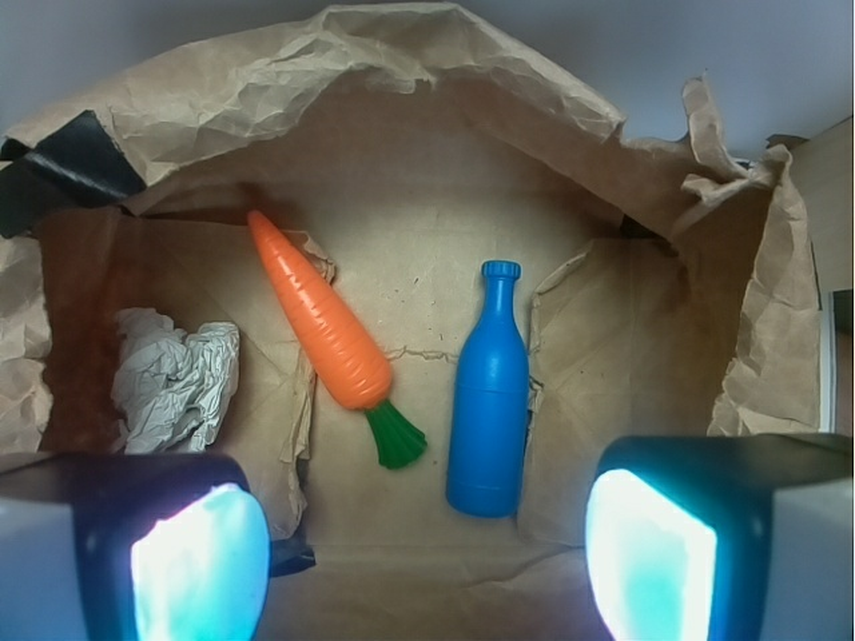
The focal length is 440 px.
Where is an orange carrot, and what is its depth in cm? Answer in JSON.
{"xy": [321, 318], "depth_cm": 18.3}
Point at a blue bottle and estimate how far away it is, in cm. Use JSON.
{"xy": [489, 399], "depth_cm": 18.5}
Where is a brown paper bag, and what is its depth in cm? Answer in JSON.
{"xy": [401, 107], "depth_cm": 17.4}
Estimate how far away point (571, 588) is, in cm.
20.4
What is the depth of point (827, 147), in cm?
18.2
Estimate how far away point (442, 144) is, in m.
0.19
